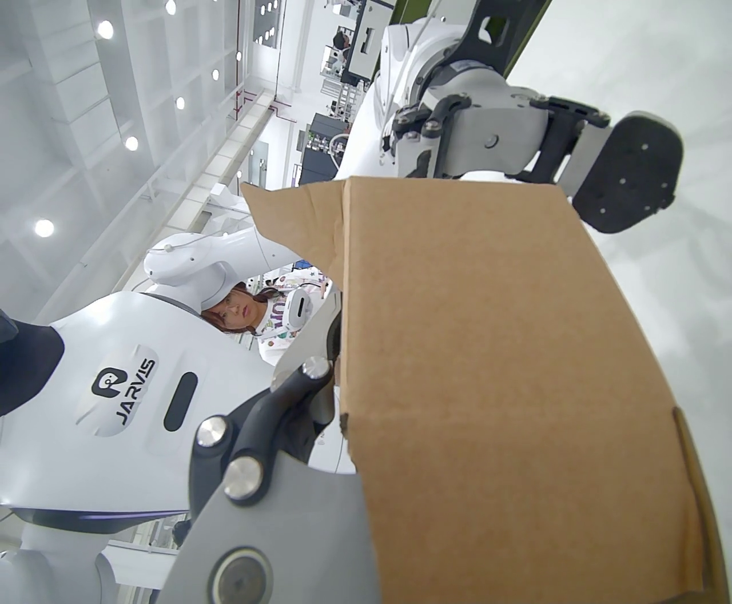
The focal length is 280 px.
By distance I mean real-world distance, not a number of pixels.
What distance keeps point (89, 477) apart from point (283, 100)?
26.134 feet

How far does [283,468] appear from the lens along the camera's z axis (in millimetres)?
59

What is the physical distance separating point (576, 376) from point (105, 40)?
6039mm

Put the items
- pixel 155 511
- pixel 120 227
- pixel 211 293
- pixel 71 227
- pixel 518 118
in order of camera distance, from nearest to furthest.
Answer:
pixel 518 118 < pixel 155 511 < pixel 211 293 < pixel 71 227 < pixel 120 227

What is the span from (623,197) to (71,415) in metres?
0.484

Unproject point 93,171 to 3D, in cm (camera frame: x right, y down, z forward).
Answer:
(-403.8, -174.9, 384.8)

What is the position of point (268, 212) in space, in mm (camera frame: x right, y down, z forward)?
(-42, -34, 125)

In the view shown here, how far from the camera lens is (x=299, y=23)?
5.333m

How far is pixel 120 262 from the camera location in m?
4.515

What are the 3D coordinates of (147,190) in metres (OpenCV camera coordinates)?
(-3.931, -1.776, 4.859)

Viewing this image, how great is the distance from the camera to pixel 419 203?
0.091 m

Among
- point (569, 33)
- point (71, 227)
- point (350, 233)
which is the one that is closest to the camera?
point (350, 233)

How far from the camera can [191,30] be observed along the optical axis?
182.12 inches

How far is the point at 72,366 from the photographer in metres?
0.281

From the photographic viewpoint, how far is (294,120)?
643.6 centimetres

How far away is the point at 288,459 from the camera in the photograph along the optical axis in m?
0.061

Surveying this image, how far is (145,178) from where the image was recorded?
4796 millimetres

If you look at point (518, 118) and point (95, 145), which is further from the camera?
point (95, 145)

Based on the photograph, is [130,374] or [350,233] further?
[130,374]

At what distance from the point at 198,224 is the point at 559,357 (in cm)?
665.7

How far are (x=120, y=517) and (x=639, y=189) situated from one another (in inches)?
20.49

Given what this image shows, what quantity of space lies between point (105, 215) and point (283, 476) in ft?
19.411

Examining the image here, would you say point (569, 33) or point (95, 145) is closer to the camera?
point (569, 33)
